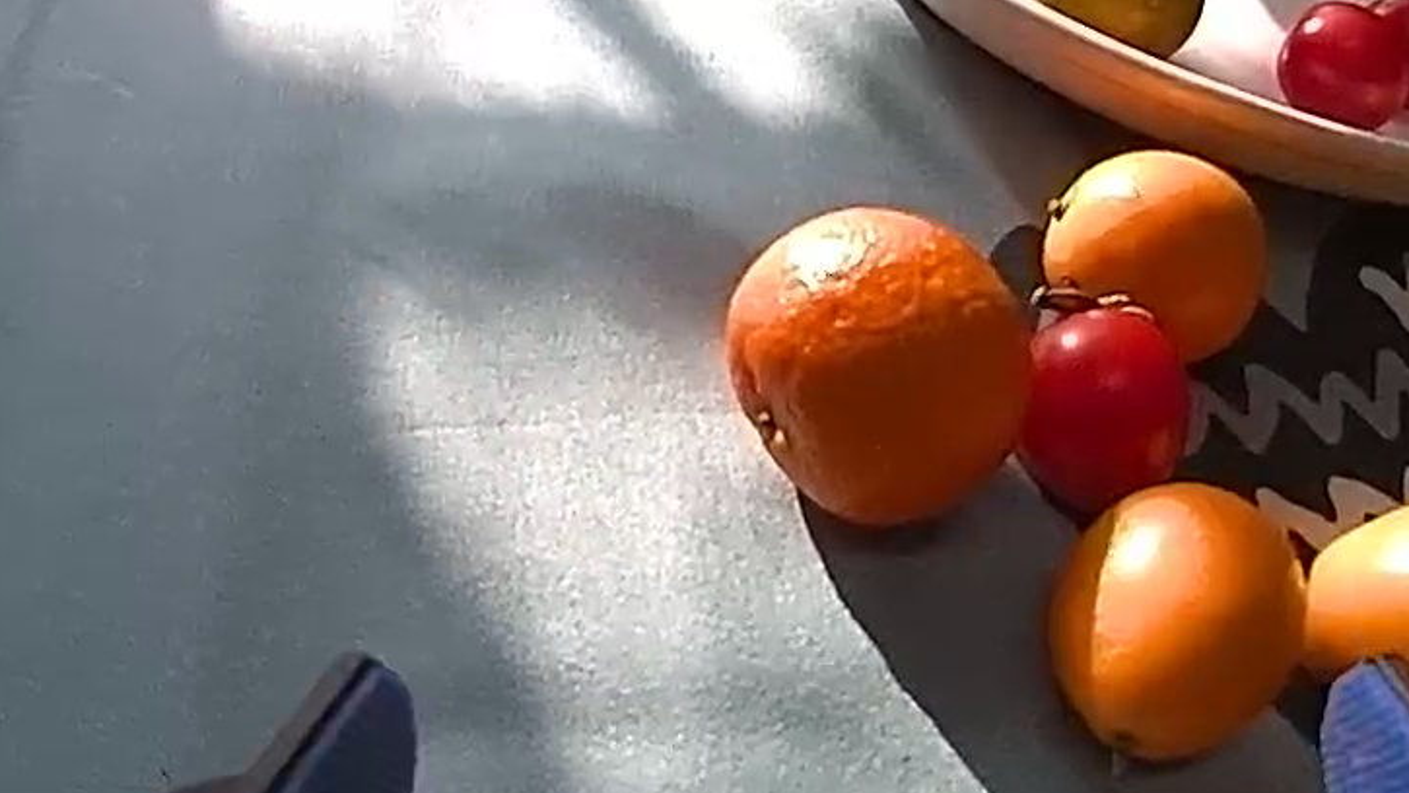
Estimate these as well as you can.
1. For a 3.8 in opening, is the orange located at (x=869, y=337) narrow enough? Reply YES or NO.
YES
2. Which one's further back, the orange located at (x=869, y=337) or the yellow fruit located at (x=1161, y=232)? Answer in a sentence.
The yellow fruit sits farther back.
